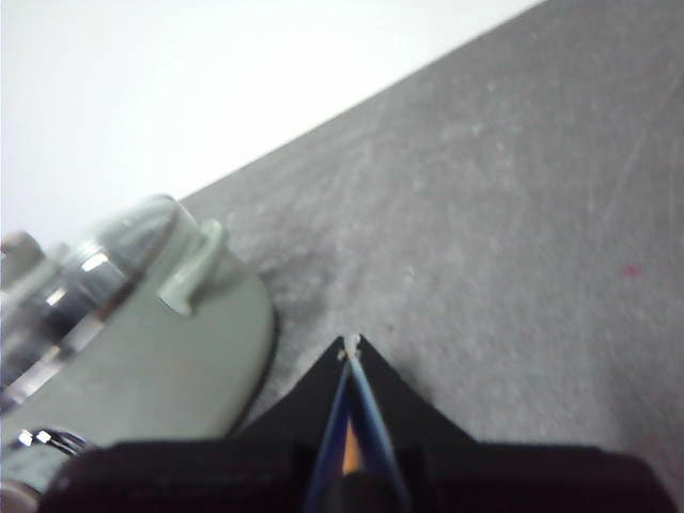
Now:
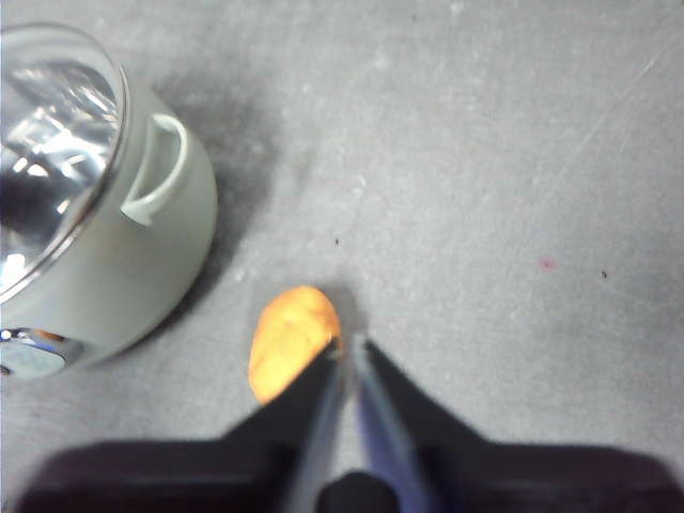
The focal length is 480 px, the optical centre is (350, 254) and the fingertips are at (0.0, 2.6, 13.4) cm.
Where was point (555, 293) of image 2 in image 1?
[654, 296]
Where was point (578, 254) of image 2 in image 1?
[667, 248]
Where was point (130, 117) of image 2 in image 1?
[176, 227]
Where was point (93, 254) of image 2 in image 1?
[130, 335]
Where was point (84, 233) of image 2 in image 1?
[118, 317]
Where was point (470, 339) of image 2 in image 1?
[561, 378]
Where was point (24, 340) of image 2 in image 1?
[64, 445]
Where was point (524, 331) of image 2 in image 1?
[630, 348]
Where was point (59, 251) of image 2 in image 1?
[87, 338]
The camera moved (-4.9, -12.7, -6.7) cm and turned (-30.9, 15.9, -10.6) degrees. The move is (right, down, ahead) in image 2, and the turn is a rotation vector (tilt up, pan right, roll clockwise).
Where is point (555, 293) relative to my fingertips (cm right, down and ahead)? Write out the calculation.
Match in image 1: (654, 296)
Lens distortion: small
Without the rotation = (654, 296) rotated by (30.9, -15.9, 10.6) degrees = (516, 77)
Disparity in y = 77 - 293 = -216 px
Pixels from centre = 77 - 254 = -177 px
Depth = (focal length * move down - pixels from centre * move ahead) / disparity = (480 * (-12.7) - (-177) * (-6.7)) / (-216) = (-6096 - 1185.9) / (-216) = -7281.9 / (-216) = 33.7 cm
Right of the camera = (x - centre x) * depth / focal length = (555 - 350) * 33.7 / 480 = 14.4 cm
Down from the camera = (y - centre y) * depth / focal length = (293 - 254) * 33.7 / 480 = 2.7 cm
From the fingertips = (right, down, depth) - fingertips = (14.4, 2.7, 33.7) - (0.0, 2.6, 13.4) = (14.4, 0.1, 20.3) cm
Between the fingers? no
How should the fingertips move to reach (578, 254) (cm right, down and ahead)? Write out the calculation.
Match in image 1: (667, 248)
Lens distortion: small
Without the rotation = (667, 248) rotated by (30.9, -15.9, 10.6) degrees = (546, 31)
Disparity in y = 31 - 254 = -223 px
Pixels from centre = 31 - 254 = -223 px
Depth = (focal length * move down - pixels from centre * move ahead) / disparity = (480 * (-12.7) - (-223) * (-6.7)) / (-223) = (-6096 - 1494.1) / (-223) = -7590.1 / (-223) = 34.0 cm
Right of the camera = (x - centre x) * depth / focal length = (578 - 350) * 34.0 / 480 = 16.1 cm
Down from the camera = (y - centre y) * depth / focal length = (254 - 254) * 34.0 / 480 = 0.0 cm
From the fingertips = (right, down, depth) - fingertips = (16.1, 0.0, 34.0) - (0.0, 2.6, 13.4) = (16.1, -2.6, 20.6) cm
Between the fingers? no
